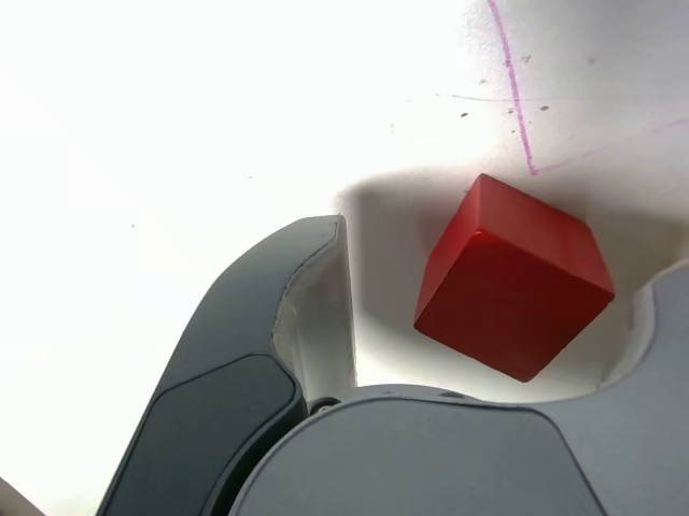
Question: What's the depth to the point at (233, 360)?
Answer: about 7.5 cm

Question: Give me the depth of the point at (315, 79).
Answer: about 13.8 cm

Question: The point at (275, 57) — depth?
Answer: about 13.9 cm

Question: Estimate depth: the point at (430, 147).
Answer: about 13.9 cm

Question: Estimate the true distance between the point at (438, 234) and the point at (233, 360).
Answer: about 10.1 cm

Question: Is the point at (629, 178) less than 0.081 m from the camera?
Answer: no

